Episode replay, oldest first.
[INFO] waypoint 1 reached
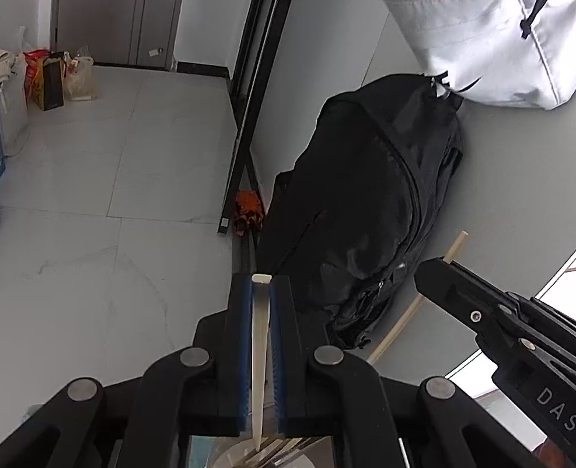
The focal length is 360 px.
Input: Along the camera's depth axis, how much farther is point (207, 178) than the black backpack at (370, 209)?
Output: Approximately 97.2 centimetres
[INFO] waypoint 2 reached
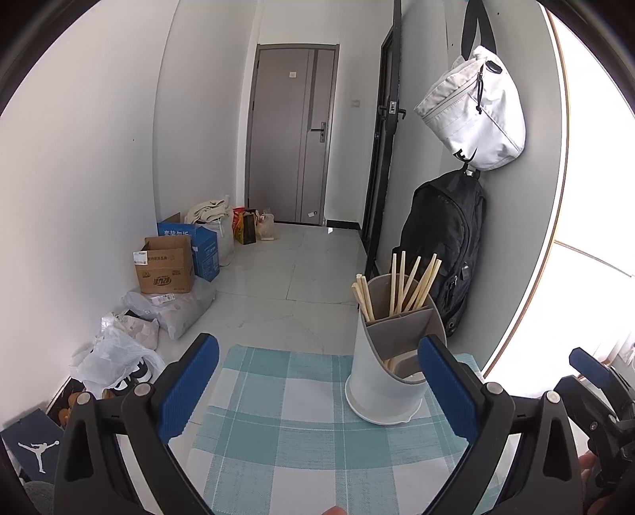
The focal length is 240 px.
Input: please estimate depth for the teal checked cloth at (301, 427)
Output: Approximately 26.9 centimetres
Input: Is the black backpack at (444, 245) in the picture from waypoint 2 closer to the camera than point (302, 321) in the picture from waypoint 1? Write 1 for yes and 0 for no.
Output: 0
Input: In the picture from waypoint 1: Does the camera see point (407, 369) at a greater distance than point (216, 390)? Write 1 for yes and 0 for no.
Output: 1
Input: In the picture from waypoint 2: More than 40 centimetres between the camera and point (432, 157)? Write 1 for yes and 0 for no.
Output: 1
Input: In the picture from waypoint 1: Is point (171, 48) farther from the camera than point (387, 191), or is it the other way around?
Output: Point (171, 48)
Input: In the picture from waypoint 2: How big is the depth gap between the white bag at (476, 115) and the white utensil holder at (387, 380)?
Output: Approximately 8.0 centimetres
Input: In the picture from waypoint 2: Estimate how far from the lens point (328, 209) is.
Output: Approximately 252.8 centimetres
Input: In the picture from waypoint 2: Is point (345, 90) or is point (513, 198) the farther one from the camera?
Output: Point (345, 90)
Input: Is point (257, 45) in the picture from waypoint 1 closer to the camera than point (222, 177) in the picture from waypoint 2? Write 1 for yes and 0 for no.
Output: 1
